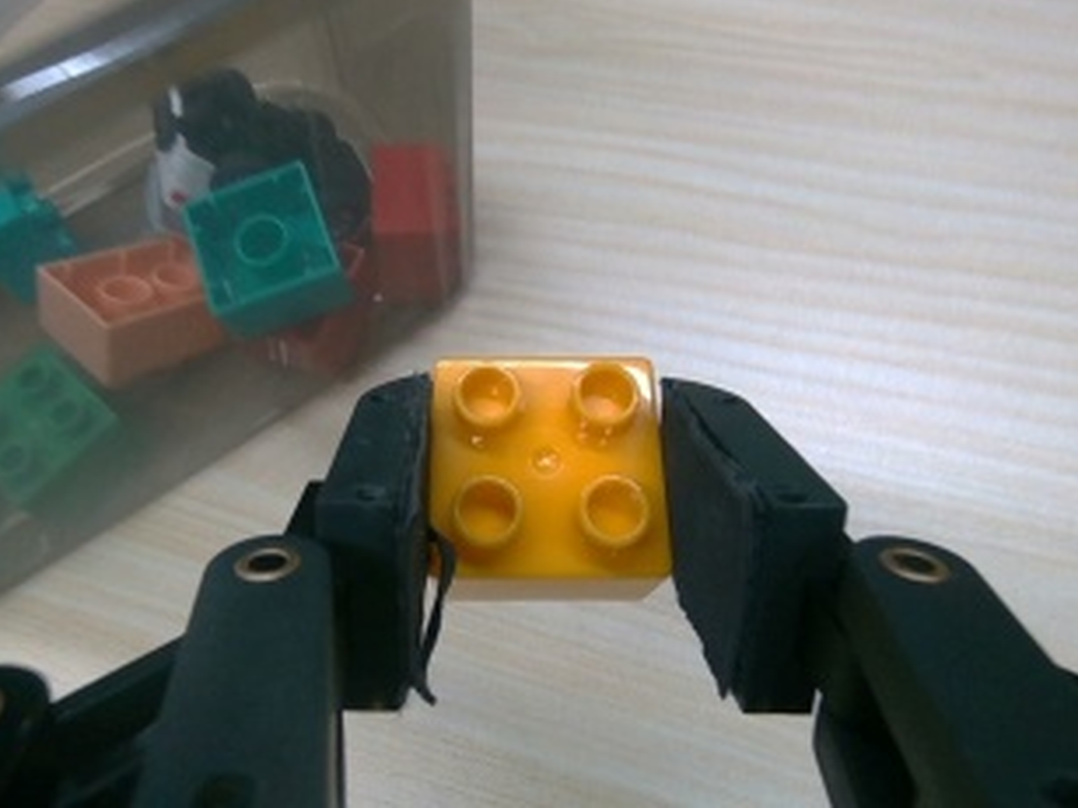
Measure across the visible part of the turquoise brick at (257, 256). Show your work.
Actual span ≈ 2.7 cm
Endpoints: (203, 277), (324, 231)
Apparent span = √((324 - 203)² + (277 - 231)²) = 129 px
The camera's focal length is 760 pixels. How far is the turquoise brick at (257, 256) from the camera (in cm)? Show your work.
Distance = focal length × actual span / apparent span = 760 × 2.7 / 129 = 15.9 cm
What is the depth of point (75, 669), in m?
0.19
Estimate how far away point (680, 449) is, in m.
0.09
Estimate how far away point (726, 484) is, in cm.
7.9
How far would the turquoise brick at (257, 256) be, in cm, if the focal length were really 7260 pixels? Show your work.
Distance = focal length × actual span / apparent span = 7260 × 2.7 / 129 = 152.0 cm
